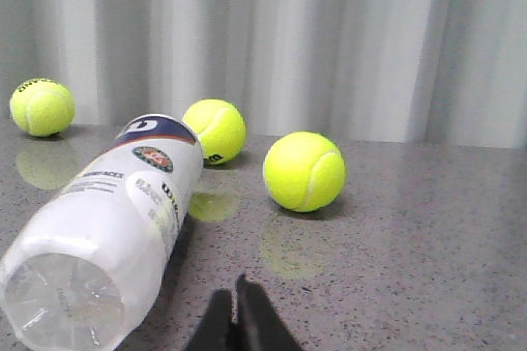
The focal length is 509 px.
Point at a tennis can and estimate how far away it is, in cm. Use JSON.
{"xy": [103, 248], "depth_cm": 22.5}
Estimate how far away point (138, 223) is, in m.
0.250
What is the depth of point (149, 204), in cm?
27.2
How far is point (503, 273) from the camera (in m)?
0.343
